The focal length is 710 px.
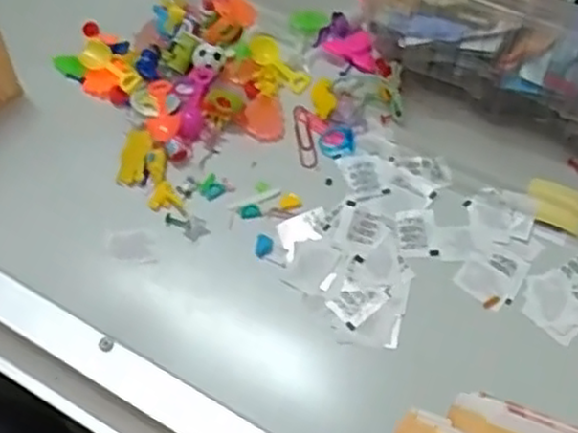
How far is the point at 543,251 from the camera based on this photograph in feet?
1.389

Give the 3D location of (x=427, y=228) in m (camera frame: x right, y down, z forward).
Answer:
(0.085, 0.008, 0.434)

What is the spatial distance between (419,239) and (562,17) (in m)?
0.161

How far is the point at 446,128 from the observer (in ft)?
1.533

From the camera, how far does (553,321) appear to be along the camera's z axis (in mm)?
403

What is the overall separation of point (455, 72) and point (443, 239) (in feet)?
0.359

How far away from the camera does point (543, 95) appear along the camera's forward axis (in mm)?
424

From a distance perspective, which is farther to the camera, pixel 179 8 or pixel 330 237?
pixel 179 8

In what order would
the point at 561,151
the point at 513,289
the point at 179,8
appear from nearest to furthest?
the point at 513,289, the point at 561,151, the point at 179,8

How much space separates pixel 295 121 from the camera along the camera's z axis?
474 millimetres

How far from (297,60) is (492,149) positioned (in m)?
0.147

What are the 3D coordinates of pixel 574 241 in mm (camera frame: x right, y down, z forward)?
(174, 15, 425)

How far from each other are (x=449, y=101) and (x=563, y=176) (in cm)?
8.9

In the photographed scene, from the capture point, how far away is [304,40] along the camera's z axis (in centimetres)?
50.7

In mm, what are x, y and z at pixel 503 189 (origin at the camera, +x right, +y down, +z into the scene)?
(136, -17, 443)

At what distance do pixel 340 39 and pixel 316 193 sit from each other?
12.8cm

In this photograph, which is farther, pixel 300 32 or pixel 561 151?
pixel 300 32

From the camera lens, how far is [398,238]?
431 millimetres

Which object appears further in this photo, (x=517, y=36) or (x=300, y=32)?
(x=300, y=32)

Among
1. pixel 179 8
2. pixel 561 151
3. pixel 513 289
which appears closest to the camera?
pixel 513 289

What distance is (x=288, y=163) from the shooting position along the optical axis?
460mm

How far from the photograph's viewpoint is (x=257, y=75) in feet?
1.594

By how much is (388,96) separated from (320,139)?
5.5cm
